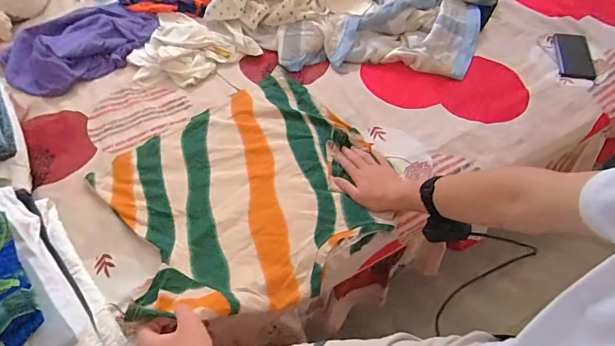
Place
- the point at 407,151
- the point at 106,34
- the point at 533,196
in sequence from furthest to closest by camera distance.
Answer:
the point at 106,34, the point at 407,151, the point at 533,196

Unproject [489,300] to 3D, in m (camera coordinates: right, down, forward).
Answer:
(0.485, 0.340, 1.098)

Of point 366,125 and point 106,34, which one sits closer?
point 366,125

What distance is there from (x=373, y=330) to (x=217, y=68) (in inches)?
30.27

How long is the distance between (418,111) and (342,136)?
193mm

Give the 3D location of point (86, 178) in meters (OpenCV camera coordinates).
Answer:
(-0.424, 0.010, 0.792)

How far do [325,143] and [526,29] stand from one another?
665mm

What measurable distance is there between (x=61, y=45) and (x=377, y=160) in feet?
2.656

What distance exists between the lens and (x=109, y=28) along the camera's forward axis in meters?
1.065

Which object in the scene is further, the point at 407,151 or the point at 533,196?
the point at 407,151

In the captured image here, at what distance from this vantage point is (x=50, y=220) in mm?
722

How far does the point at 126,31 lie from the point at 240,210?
0.655 metres

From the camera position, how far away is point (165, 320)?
53.6 centimetres

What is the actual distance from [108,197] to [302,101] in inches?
17.63

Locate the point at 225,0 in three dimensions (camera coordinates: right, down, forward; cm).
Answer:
(-22.2, -46.5, 111.2)

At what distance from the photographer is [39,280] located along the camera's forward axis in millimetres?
559

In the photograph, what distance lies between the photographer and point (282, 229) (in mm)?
723

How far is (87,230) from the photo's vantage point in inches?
29.26

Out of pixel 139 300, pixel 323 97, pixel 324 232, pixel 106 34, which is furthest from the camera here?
pixel 106 34

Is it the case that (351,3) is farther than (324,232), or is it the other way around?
(351,3)

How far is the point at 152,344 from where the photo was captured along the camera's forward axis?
502 millimetres

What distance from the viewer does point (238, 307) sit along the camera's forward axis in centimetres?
60.4

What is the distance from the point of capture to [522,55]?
103.9 cm
